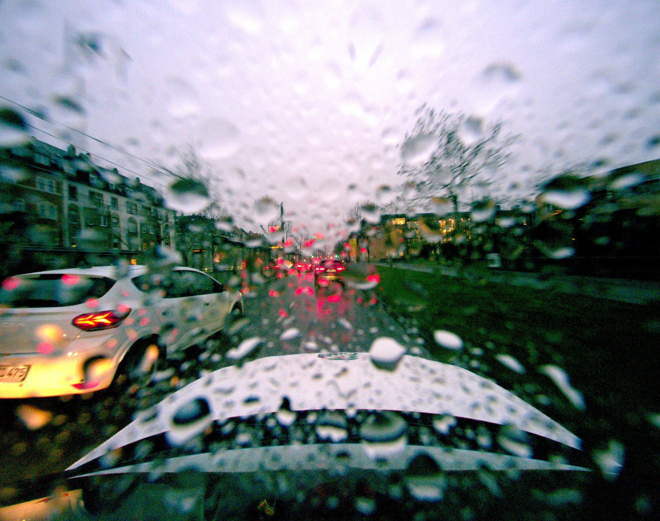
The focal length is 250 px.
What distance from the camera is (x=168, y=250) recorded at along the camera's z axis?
190ft

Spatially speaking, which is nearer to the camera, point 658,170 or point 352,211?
point 658,170

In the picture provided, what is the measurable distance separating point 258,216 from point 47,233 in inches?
1265

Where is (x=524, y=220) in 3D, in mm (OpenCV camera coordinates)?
(18177, -3619, 23676)

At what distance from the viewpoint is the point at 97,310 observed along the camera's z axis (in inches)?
94.5

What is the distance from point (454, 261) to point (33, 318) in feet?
88.8

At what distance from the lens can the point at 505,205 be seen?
2731 centimetres

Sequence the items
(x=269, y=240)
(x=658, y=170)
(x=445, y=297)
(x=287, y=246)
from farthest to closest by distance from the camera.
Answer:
(x=287, y=246), (x=269, y=240), (x=658, y=170), (x=445, y=297)

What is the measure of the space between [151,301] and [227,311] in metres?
1.78

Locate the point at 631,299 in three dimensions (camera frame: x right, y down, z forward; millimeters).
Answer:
(7670, 1037, 6376)

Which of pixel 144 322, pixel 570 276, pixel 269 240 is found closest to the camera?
pixel 144 322

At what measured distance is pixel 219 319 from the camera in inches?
182

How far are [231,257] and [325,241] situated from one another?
5.19 meters

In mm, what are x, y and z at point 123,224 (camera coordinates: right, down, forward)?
(-38808, -6222, 45479)

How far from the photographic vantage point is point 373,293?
994cm

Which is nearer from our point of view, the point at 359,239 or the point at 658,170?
the point at 658,170

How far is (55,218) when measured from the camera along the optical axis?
112 feet

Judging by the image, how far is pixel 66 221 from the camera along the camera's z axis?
3545 cm

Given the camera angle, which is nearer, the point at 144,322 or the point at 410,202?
the point at 144,322

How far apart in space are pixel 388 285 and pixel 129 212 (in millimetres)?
55652

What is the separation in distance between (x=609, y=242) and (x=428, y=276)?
13220mm

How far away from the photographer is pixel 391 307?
7.19 m

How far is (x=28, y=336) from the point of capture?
1.95m
